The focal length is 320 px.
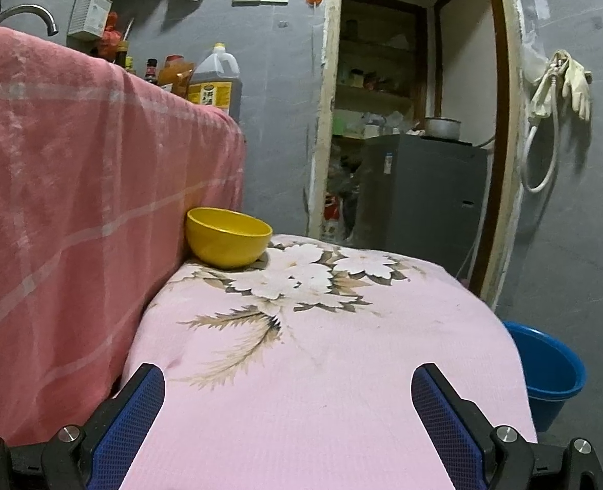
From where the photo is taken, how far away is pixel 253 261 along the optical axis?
1.588ft

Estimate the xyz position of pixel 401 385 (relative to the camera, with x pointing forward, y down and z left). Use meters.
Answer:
(0.245, 0.120, -0.089)

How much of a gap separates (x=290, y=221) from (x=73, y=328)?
31.11 inches

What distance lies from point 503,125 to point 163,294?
1.24 metres

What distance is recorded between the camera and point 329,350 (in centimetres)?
28.6

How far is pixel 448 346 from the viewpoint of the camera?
12.03 inches

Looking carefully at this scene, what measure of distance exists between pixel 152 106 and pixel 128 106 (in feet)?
0.16

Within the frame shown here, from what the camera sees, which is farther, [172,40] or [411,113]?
[411,113]

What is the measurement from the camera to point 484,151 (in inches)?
51.12

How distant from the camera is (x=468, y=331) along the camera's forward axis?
33.7cm

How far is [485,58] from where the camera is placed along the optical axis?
1249 millimetres

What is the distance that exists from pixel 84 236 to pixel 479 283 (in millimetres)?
1268

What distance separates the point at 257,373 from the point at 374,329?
0.461 ft

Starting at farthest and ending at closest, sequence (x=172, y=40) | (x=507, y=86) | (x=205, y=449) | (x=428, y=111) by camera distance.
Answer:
(x=428, y=111), (x=507, y=86), (x=172, y=40), (x=205, y=449)

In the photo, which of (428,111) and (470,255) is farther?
(428,111)

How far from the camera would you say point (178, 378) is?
0.742 feet

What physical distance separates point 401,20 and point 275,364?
2.57 m

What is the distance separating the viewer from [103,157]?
19.7 centimetres

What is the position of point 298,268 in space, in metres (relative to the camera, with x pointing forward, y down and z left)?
(0.497, 0.037, 0.004)

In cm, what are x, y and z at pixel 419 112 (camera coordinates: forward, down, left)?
(201.6, -96.5, -84.3)

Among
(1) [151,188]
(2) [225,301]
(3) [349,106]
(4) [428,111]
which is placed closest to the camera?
(1) [151,188]

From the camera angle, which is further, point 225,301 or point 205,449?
point 225,301

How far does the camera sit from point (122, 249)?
257mm
